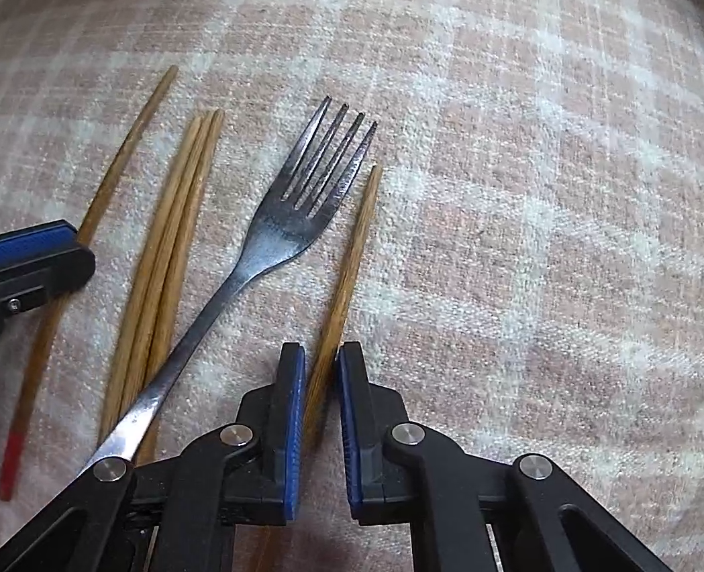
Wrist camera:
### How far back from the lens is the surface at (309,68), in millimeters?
Estimated at 141 millimeters.

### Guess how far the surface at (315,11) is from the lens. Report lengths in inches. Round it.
That's 6 inches.

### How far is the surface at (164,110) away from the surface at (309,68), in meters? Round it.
Estimated: 0.06 meters.

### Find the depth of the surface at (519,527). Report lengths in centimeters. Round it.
Estimated at 6 centimeters.

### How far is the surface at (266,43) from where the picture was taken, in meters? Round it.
It's about 0.14 meters away.

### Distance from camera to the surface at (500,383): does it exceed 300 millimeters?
Nope.

